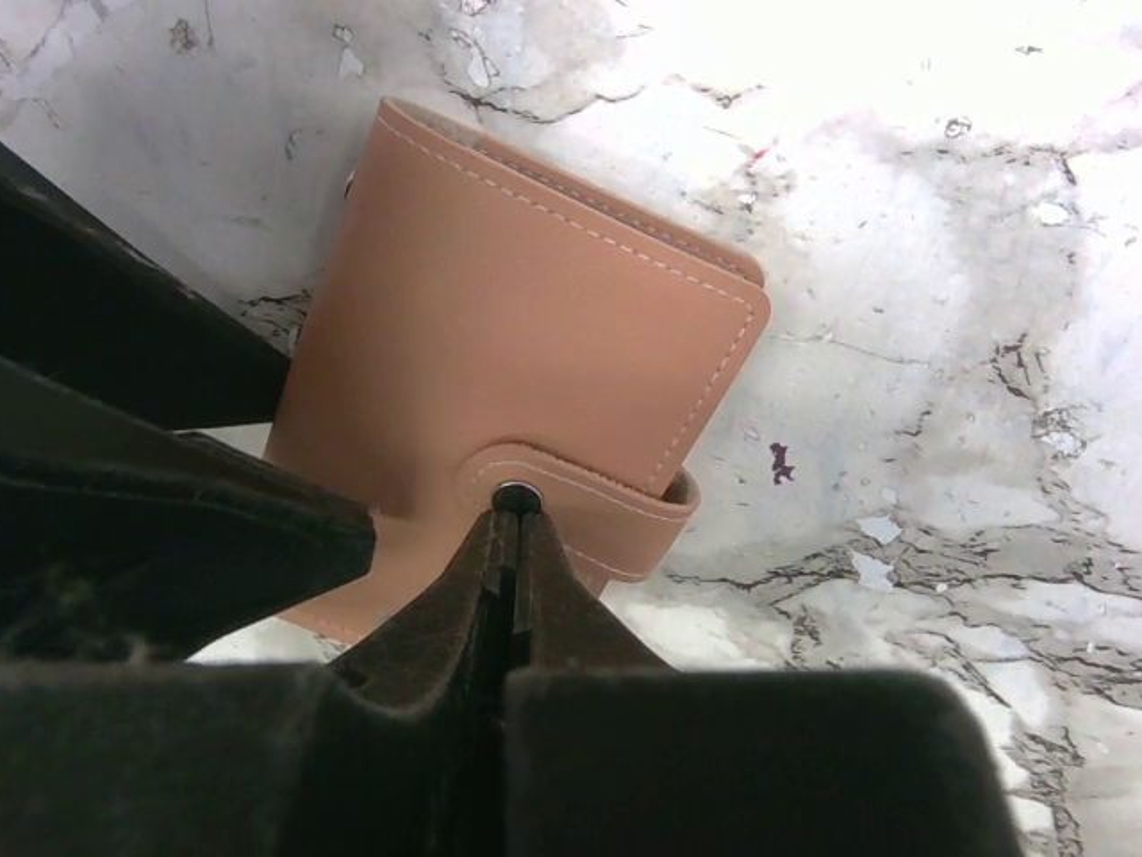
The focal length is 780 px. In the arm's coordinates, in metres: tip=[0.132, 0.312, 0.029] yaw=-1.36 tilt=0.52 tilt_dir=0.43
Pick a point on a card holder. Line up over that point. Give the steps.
Card holder: at (536, 322)
Going straight down, the gripper lands at: (536, 489)
Gap right in the image ≈ 0.003 m
Gap up in the image ≈ 0.040 m
Image right, in the arm's axes = (cos(yaw), sin(yaw)) = (cos(-1.36), sin(-1.36)) = (0.209, -0.978)
Image up, in the arm's axes = (-sin(yaw), cos(yaw)) = (0.978, 0.209)
Move = gap right × image right + gap up × image up = 0.003 × (0.209, -0.978) + 0.040 × (0.978, 0.209) = (0.040, 0.005) m
Goal = tip + move = (0.132, 0.312) + (0.040, 0.005) = (0.172, 0.317) m
Length of the move = √(0.040² + 0.005²) = 0.040 m
Already lined up (within 0.02 m)? 0.040 ≥ 0.02, so no
